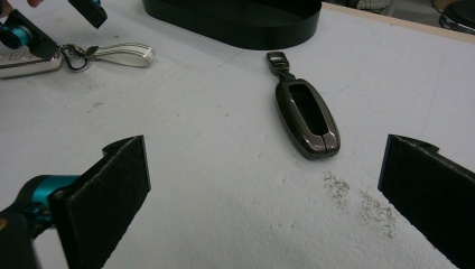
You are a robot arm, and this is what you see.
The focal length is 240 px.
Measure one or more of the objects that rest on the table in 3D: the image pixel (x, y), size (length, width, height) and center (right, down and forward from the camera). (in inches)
dark metal key fob case: [305, 114], [5.9, 1.4, 0.7], [1.9, -1.5, 8.9] in

